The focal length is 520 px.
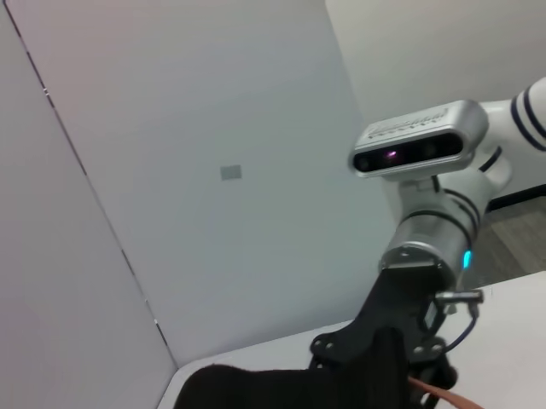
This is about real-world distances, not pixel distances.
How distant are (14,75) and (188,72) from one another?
21.7 cm

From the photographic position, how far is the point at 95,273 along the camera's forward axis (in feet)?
2.334

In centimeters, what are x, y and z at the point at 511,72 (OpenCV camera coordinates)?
(78.2, -43.4, 168.4)

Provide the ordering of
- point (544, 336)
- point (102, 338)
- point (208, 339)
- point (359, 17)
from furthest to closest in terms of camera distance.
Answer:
point (359, 17)
point (208, 339)
point (102, 338)
point (544, 336)

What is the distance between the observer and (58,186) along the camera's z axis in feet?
2.255

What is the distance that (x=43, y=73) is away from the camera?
714 millimetres

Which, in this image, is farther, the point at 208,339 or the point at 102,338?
the point at 208,339

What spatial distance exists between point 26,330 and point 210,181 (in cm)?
31.3

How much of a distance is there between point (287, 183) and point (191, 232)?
163mm

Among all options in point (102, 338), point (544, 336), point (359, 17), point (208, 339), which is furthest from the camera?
point (359, 17)

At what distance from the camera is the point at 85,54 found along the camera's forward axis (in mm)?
708

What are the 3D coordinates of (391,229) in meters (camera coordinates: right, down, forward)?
(0.183, 0.034, 0.769)

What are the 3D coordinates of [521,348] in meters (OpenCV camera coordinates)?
(0.282, 0.158, 0.582)

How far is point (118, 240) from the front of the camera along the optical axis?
78.5cm

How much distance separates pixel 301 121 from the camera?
729mm

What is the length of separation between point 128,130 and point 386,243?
0.410 m

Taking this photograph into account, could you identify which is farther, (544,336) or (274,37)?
(274,37)

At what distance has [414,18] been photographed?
5.362ft

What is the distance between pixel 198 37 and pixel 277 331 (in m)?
0.457

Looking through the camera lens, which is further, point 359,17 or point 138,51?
point 359,17

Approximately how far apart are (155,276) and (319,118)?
346 mm

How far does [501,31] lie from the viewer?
1.642 metres

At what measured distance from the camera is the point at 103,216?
77.1 centimetres
